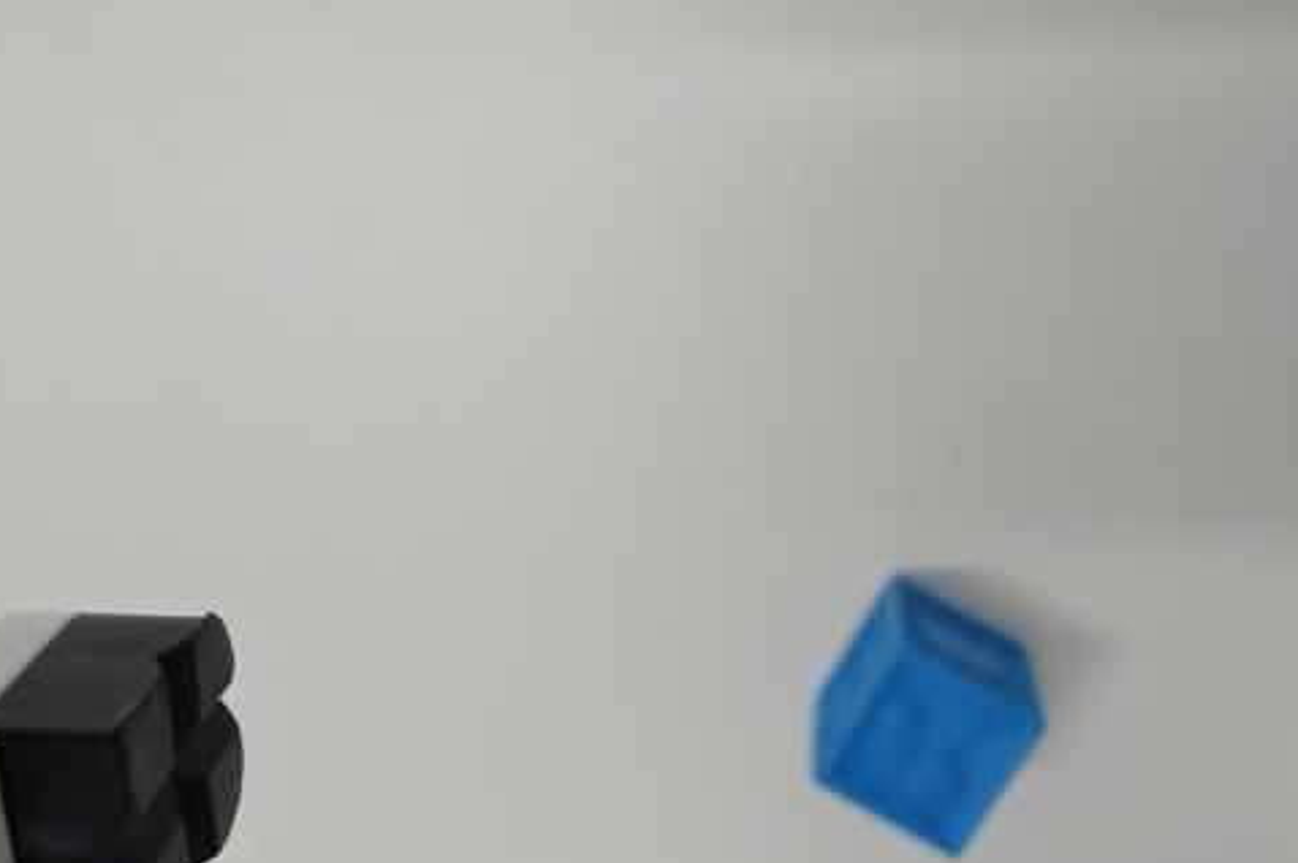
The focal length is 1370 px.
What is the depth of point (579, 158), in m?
0.443
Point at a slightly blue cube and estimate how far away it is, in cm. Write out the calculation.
Position in the image: (930, 706)
Opposite edges: (874, 813), (980, 623)
Size in pixels = sqrt((980 - 874)^2 + (813 - 623)^2) = 218 px
Physical size ≈ 6.9 cm
Distance = focal length * physical size / size in pixels = 1370 * 6.9 / 218 = 43.4 cm
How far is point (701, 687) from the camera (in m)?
0.479
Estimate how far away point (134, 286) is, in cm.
45.8
